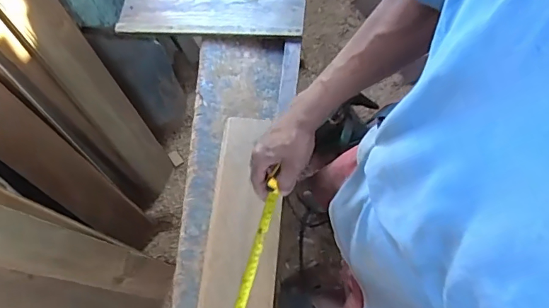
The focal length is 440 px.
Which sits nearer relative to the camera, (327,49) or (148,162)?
(148,162)

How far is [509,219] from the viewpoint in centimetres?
28.2

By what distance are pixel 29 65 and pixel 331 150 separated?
2.865ft

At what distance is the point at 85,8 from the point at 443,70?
91.3 cm

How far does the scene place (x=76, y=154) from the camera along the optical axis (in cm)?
104.4

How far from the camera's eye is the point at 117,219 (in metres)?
1.16

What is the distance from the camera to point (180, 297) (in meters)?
0.72

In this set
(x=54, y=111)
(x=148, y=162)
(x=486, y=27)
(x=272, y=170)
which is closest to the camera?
(x=486, y=27)

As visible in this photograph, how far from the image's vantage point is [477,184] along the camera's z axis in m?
0.32

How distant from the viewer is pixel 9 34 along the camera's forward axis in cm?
82.3

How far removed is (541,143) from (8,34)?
894 millimetres

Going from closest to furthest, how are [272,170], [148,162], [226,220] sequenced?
[272,170], [226,220], [148,162]

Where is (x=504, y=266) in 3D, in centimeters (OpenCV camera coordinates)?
(14.7, 7.3, 29.3)

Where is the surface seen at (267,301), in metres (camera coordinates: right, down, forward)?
(-0.014, 0.241, 0.705)

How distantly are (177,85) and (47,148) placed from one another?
0.52 m

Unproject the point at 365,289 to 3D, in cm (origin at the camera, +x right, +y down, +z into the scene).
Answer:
(13.0, 19.8, 64.2)

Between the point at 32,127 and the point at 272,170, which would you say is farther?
the point at 32,127

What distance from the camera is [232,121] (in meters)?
0.83

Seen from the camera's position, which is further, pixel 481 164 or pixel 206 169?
pixel 206 169

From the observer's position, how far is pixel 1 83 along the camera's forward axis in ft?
2.80

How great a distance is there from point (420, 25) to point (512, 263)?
12.65 inches

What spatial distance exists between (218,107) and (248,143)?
0.12 metres

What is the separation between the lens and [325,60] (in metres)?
1.72
